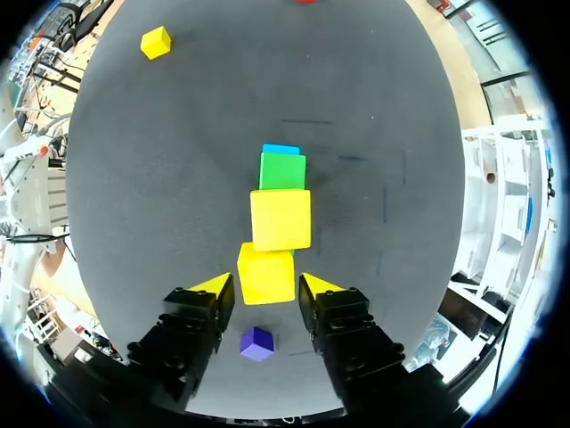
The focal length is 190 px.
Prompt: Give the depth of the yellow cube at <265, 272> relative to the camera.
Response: It's 9.6 centimeters away.

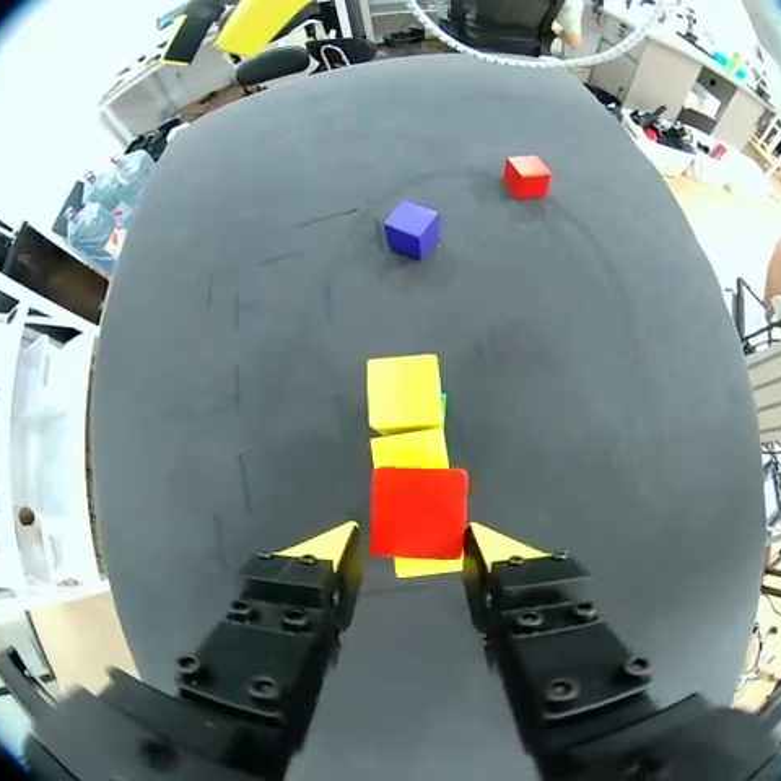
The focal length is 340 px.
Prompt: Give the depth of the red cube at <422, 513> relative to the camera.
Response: It's 10.4 centimeters away.

